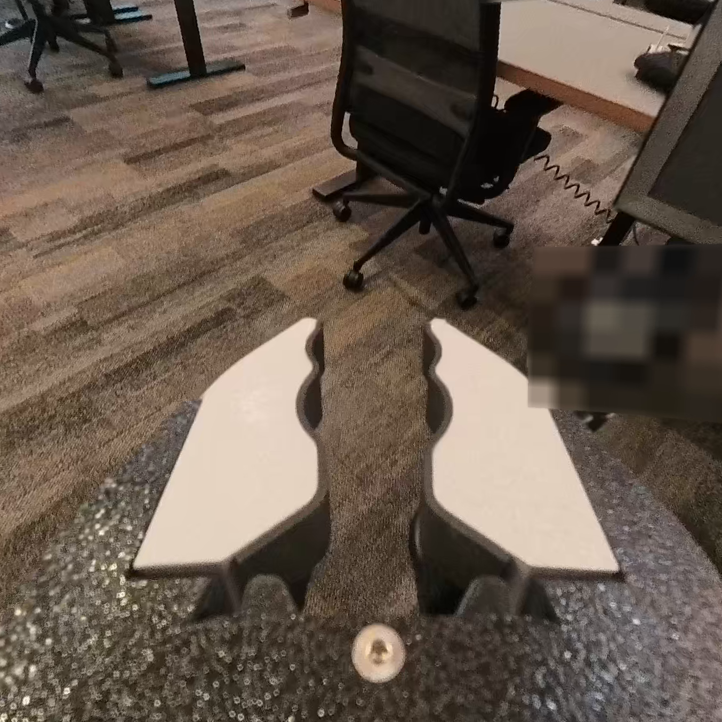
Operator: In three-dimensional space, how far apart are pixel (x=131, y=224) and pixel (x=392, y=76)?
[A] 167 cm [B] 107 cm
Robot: [B]
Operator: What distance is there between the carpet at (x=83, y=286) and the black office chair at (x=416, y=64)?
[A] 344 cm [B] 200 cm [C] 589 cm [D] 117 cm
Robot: [D]
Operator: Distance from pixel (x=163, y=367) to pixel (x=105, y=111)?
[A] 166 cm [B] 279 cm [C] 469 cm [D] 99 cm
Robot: [A]
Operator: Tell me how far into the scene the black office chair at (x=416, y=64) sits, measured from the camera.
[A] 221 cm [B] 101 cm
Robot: [B]
